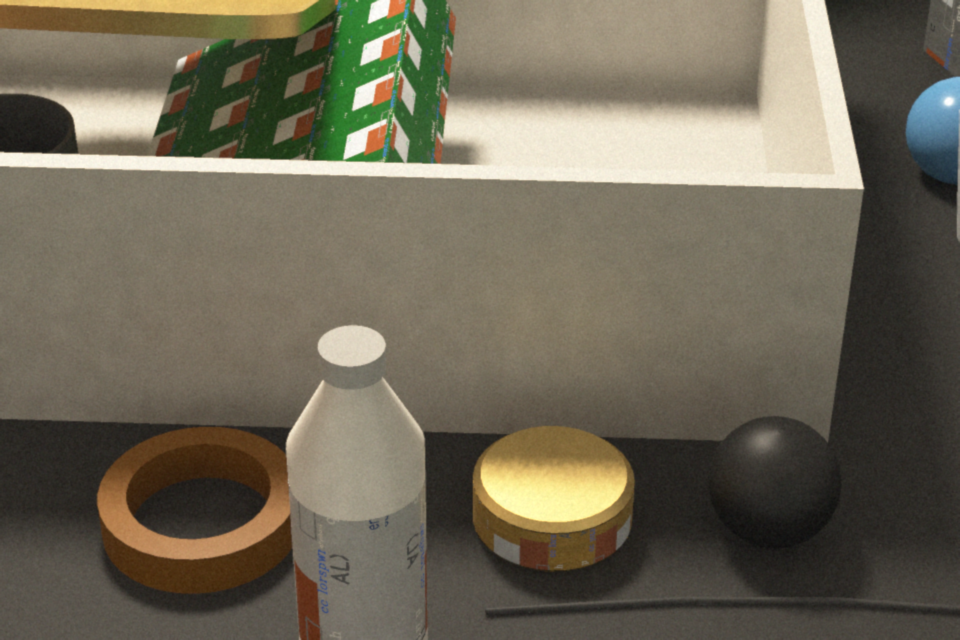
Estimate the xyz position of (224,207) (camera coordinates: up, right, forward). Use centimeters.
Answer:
(5.9, -13.4, 105.1)

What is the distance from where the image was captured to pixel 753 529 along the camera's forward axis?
1027mm

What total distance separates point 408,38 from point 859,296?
1.053 ft

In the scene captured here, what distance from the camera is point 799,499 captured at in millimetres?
1017

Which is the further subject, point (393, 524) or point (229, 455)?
point (229, 455)

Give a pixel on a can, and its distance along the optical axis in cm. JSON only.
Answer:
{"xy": [553, 498], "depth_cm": 103.8}

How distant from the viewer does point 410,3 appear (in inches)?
49.64

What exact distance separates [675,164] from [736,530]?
1.272 feet

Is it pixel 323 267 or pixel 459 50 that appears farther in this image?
pixel 459 50

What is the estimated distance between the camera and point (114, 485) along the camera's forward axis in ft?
3.479

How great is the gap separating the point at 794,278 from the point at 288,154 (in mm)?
311

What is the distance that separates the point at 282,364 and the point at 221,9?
0.249 metres

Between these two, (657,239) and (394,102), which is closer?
(657,239)

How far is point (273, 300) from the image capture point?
1085 millimetres

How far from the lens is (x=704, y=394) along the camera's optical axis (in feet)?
3.647

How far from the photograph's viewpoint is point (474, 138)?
1.387 m

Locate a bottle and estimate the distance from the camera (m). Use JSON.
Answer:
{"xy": [357, 500], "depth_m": 0.902}

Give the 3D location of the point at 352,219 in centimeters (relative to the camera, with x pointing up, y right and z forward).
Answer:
(5.3, -6.7, 105.2)

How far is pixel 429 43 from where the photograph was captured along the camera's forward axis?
126.8cm
